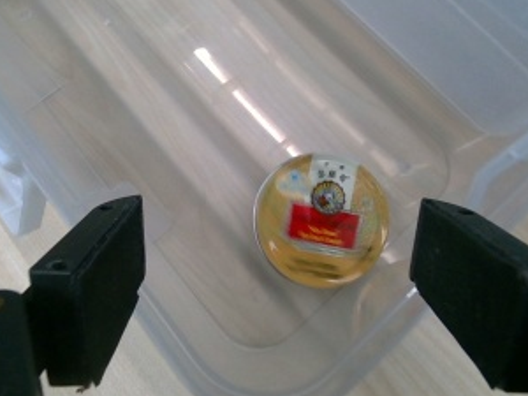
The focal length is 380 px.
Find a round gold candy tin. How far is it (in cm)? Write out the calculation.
Pixel: (322, 206)
Edges: (256, 221), (388, 221)
Apparent size = 388 - 256 = 132 px
Physical size ≈ 6.5 cm
Depth = focal length × physical size / apparent size = 380 × 6.5 / 132 = 18.7 cm
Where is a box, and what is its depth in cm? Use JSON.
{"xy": [148, 88], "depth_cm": 25.3}
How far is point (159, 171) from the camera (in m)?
0.239
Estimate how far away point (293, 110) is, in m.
0.249
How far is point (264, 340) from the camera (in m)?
0.213
